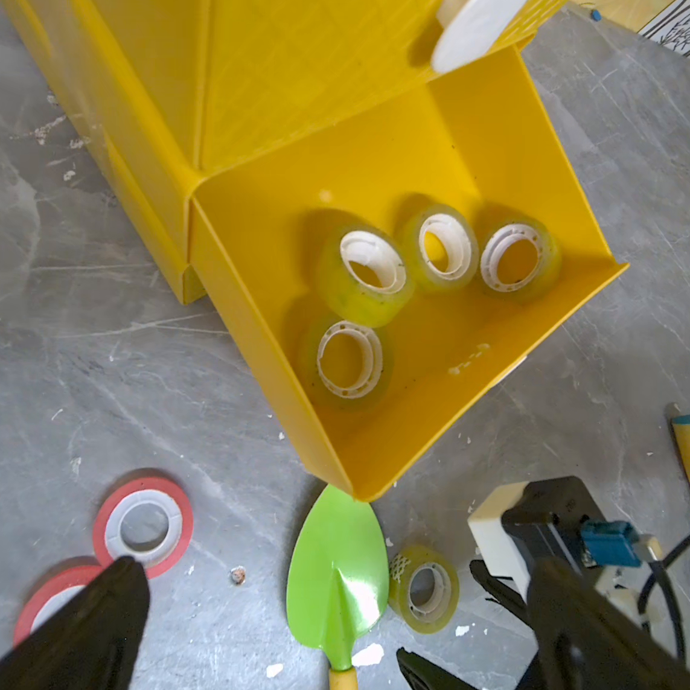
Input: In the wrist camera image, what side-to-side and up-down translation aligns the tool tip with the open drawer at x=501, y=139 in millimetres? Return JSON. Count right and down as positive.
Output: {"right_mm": 99, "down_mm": -85}
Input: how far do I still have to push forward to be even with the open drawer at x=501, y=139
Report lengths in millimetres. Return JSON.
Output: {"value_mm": 199}
